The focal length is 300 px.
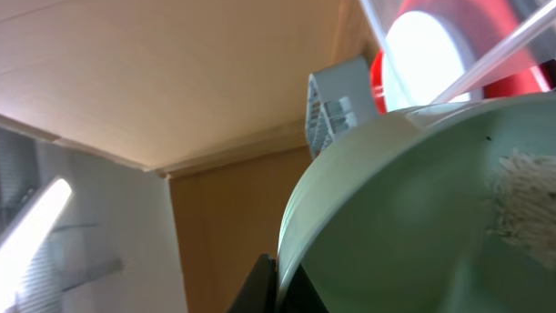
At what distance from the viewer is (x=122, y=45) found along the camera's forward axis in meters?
0.539

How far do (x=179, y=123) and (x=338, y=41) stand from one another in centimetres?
49.4

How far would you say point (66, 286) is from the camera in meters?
1.965

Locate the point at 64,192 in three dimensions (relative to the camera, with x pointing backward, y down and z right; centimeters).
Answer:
(-178.8, 22.0, -130.9)

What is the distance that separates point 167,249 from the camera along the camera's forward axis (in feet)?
8.971

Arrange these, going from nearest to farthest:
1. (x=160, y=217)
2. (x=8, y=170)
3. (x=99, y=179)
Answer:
(x=8, y=170), (x=99, y=179), (x=160, y=217)

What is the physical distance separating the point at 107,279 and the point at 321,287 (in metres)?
2.749

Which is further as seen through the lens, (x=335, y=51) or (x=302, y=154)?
(x=302, y=154)

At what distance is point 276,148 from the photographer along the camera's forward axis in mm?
1171

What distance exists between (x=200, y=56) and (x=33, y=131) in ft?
1.528

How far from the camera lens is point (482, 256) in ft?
0.415

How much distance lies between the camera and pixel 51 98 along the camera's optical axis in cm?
61.9

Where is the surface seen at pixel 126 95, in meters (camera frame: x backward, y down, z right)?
(-0.678, -0.140, -0.350)

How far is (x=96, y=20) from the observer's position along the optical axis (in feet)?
1.556

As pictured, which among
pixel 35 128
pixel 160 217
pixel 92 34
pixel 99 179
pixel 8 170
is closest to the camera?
pixel 92 34

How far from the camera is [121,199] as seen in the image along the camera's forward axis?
260.9 centimetres

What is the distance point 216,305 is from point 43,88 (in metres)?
0.854

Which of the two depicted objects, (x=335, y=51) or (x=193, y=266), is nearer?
(x=335, y=51)

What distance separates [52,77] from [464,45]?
676 mm

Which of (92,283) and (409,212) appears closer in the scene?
(409,212)

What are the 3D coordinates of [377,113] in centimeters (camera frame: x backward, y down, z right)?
(-52.1, -7.6, 17.5)

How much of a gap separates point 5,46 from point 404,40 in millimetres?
611

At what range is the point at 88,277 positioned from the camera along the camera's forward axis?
2.157 m
